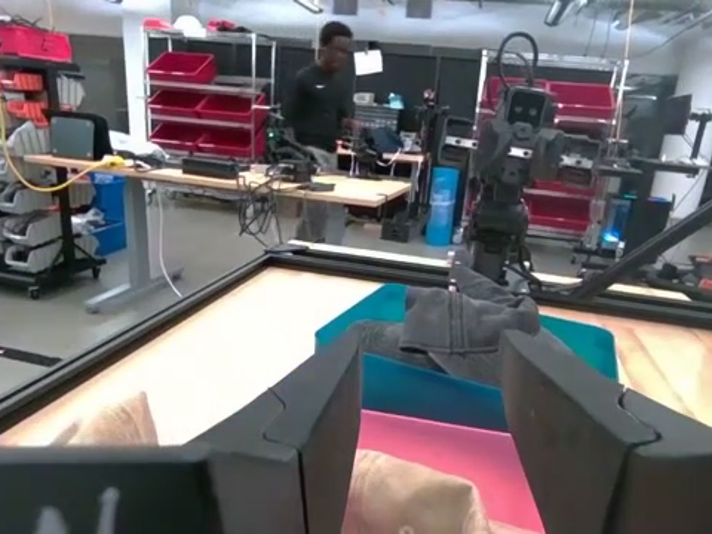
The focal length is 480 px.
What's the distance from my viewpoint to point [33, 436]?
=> 393 mm
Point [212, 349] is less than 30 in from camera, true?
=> Yes
